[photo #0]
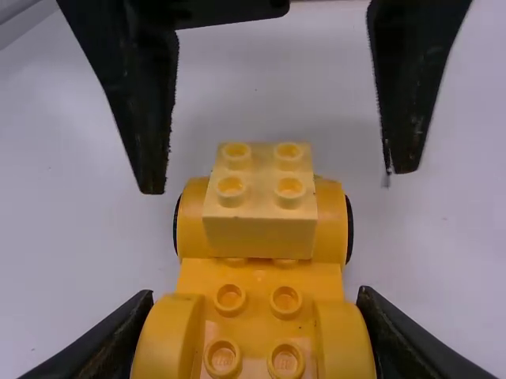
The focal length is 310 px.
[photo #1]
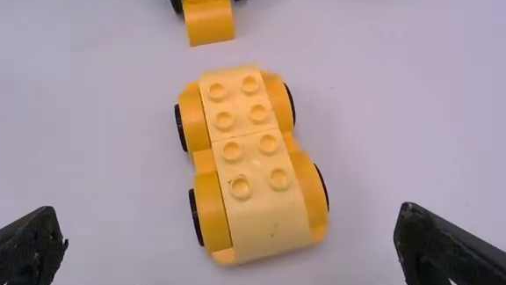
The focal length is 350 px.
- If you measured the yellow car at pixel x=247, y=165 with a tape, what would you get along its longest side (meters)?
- At its longest, the yellow car at pixel x=247, y=165 measures roughly 0.088 meters.
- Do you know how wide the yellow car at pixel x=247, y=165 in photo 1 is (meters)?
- The estimated width of the yellow car at pixel x=247, y=165 in photo 1 is 0.052 meters.
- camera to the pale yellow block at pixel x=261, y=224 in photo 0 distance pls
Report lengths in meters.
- The pale yellow block at pixel x=261, y=224 in photo 0 lies at roughly 0.086 meters from the camera.
